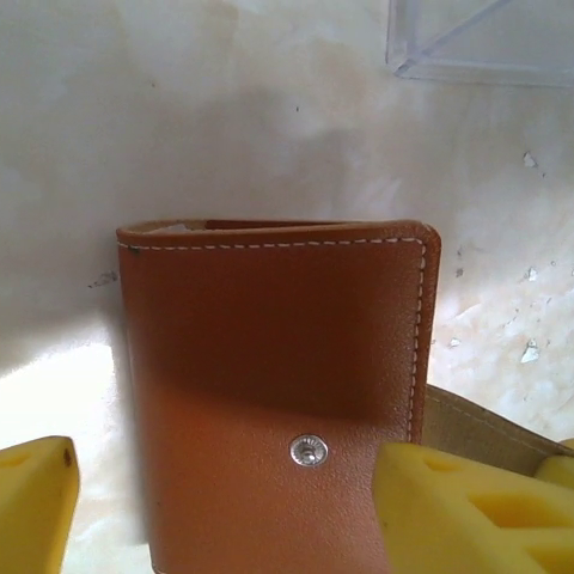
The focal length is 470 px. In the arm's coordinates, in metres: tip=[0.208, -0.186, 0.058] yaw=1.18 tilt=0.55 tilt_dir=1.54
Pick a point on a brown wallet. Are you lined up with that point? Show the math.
Brown wallet: pixel (280, 334)
Going straight down, the gripper lands at: (181, 414)
Gap right in the image ≈ 0.017 m
Gap up in the image ≈ 0.022 m
Image right, in the arm's axes = (cos(yaw), sin(yaw)) = (cos(1.18), sin(1.18)) = (0.381, 0.925)
Image up, in the arm's axes = (-sin(yaw), cos(yaw)) = (-0.925, 0.381)
Move = gap right * image right + gap up * image up = 0.017 * (0.381, 0.925) + 0.022 * (-0.925, 0.381) = (-0.014, 0.024) m
Target = tip + move = (0.208, -0.186) + (-0.014, 0.024) = (0.194, -0.162) m
Length of the move = sqrt((-0.014)^2 + 0.024^2) = 0.028 m
Lined up (within 0.02 m)? 0.028 >= 0.02, so no
